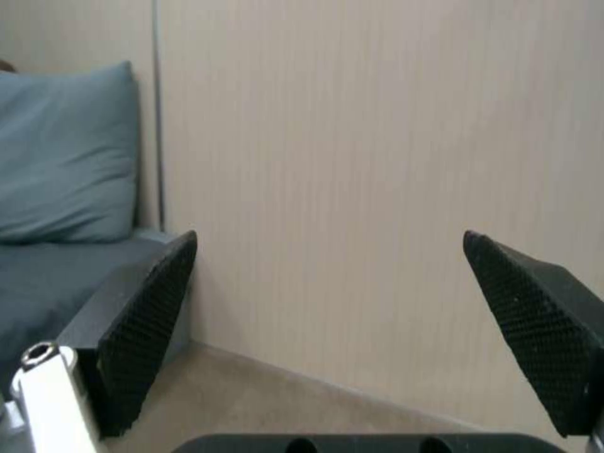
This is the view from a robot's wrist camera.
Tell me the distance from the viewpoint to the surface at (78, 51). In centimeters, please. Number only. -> 96.7
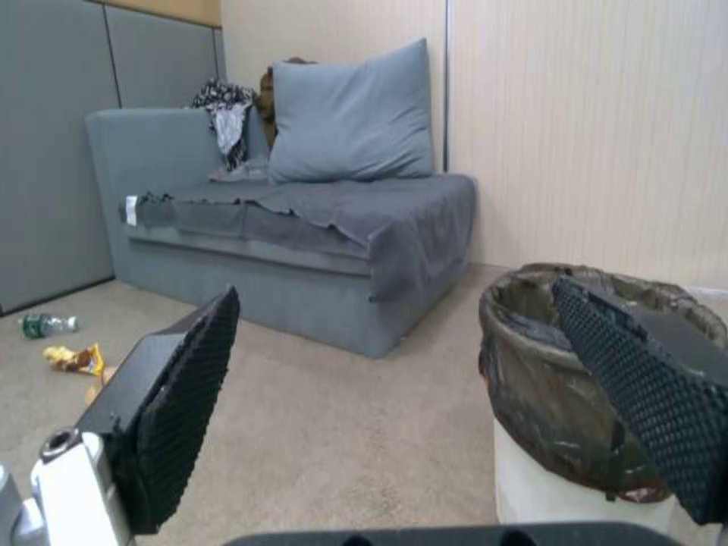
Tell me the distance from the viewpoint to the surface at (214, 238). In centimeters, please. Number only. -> 111.4
